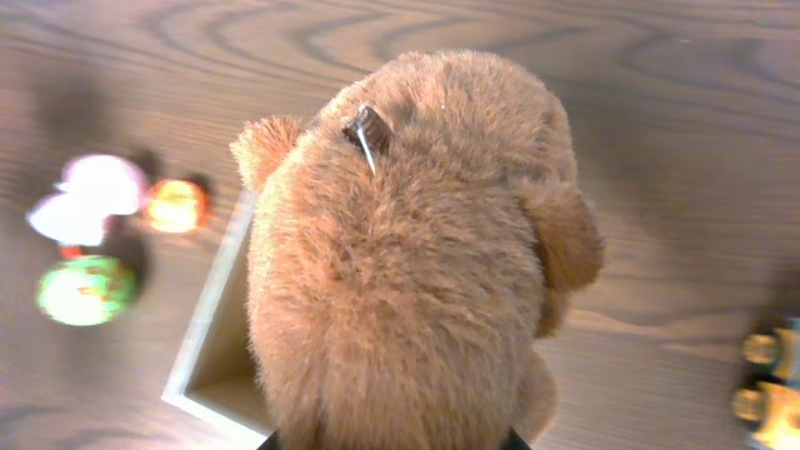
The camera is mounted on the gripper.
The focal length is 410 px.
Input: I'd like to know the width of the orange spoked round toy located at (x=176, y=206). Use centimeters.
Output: 5.7 centimeters
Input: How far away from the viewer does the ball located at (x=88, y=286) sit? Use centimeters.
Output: 36.7 centimeters
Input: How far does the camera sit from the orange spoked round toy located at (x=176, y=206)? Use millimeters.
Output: 398 millimeters
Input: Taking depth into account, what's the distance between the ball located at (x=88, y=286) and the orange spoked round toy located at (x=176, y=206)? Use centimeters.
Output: 10.4 centimeters
